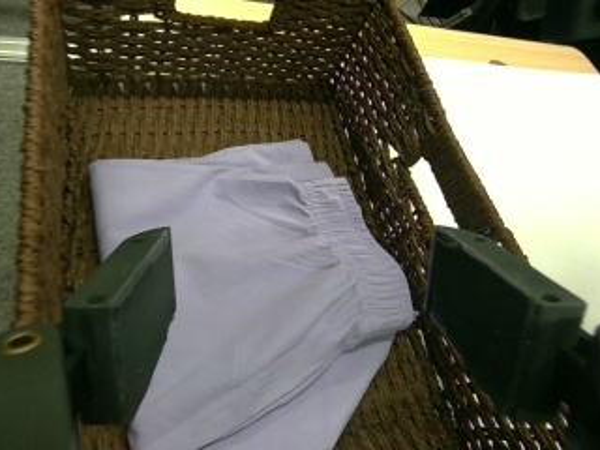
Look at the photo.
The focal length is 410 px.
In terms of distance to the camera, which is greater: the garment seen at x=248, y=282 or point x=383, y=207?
point x=383, y=207
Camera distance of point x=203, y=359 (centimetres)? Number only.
23.8
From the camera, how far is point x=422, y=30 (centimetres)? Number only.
61.6
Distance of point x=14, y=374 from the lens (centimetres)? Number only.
5.3
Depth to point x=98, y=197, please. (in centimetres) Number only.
26.9
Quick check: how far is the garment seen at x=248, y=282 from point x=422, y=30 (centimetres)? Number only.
52.1
